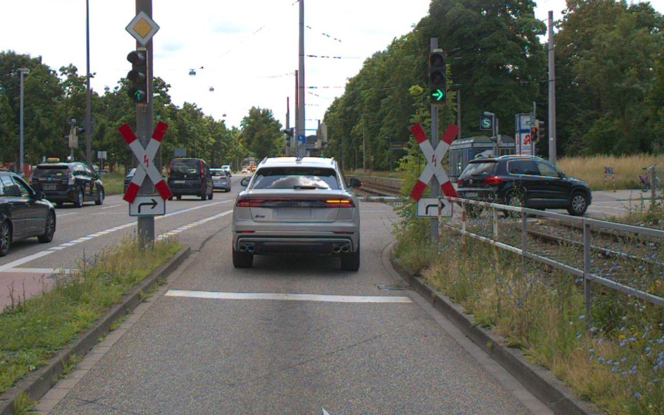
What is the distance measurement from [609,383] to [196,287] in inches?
272

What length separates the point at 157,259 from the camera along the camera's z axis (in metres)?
14.1

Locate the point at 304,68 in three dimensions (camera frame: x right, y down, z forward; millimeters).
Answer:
(-1509, -7293, 50083)

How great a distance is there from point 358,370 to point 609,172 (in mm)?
37405

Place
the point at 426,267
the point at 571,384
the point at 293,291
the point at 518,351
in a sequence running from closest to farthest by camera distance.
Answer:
the point at 571,384
the point at 518,351
the point at 293,291
the point at 426,267

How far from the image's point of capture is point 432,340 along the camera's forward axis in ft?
28.4

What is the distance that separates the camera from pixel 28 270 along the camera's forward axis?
13.9m

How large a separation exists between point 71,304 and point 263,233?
449cm

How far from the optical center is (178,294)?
11.3 meters

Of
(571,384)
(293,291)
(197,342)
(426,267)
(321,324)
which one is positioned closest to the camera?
(571,384)

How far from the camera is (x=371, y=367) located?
746cm

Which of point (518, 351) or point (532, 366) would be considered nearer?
point (532, 366)

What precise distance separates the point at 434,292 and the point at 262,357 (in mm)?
3875

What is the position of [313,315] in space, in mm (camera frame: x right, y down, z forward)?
(-205, 1116, 10010)

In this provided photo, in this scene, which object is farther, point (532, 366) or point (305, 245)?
point (305, 245)

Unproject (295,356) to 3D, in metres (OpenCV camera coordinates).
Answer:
(-0.31, 1.19, 7.78)

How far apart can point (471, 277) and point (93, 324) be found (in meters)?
4.27

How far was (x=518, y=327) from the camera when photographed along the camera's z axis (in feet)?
26.6

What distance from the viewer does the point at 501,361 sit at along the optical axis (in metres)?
7.76

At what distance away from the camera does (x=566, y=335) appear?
7.05 metres

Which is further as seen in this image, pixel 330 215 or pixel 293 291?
pixel 330 215

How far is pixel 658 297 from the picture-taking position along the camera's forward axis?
632 centimetres

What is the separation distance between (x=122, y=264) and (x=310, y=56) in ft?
127
